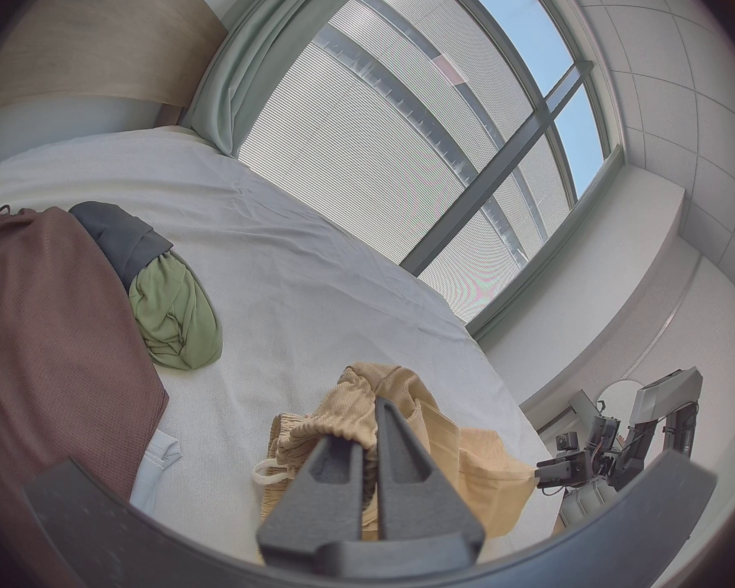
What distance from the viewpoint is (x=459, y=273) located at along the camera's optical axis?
5.323ft

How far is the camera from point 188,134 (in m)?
0.580

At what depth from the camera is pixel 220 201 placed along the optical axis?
0.445 m

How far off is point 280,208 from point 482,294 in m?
1.787

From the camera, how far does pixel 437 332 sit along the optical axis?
85.0 cm

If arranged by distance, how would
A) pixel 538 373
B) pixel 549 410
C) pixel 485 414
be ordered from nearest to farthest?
pixel 485 414, pixel 538 373, pixel 549 410

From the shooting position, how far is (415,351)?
587 millimetres

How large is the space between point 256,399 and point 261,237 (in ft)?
1.227

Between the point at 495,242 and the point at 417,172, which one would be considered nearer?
the point at 417,172

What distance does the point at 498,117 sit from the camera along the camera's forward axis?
105.4 cm

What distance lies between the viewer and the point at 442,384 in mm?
540

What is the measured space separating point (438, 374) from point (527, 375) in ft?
5.193

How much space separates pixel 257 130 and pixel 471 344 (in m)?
1.578

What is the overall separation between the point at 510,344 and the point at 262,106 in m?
2.415

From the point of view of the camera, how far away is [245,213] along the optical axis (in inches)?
19.52

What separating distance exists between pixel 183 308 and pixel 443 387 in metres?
0.570

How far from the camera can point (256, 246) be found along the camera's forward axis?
427mm

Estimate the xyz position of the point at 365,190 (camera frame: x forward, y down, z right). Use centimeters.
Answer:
(117.0, -59.8, -0.9)

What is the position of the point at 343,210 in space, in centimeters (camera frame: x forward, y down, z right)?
(120.4, -48.7, -13.9)

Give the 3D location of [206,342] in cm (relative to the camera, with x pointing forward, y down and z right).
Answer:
(19.6, 5.3, -17.3)

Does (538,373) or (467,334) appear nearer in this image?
(467,334)

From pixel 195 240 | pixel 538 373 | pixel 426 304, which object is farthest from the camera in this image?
pixel 538 373
